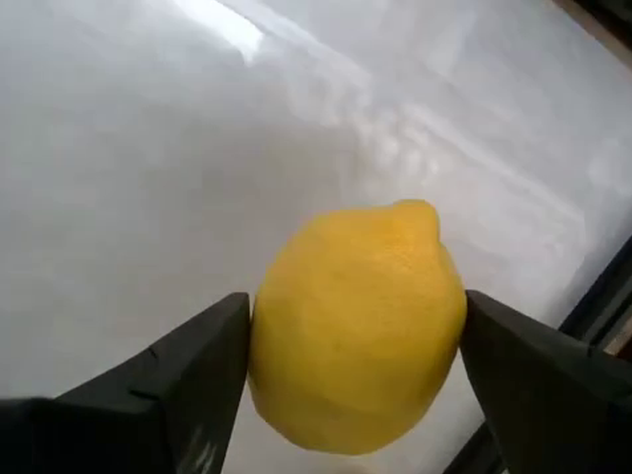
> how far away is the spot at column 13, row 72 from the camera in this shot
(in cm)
The depth is 17.4cm.
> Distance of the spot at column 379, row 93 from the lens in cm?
It's roughly 20.2cm from the lens.
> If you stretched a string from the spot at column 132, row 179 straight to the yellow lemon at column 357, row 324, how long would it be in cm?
They're about 14.8cm apart.
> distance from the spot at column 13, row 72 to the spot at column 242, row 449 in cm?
Just about 22.5cm.
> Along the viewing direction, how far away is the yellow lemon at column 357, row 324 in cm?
Depth: 8.8cm.
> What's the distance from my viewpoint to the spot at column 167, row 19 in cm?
It's about 17.7cm away.
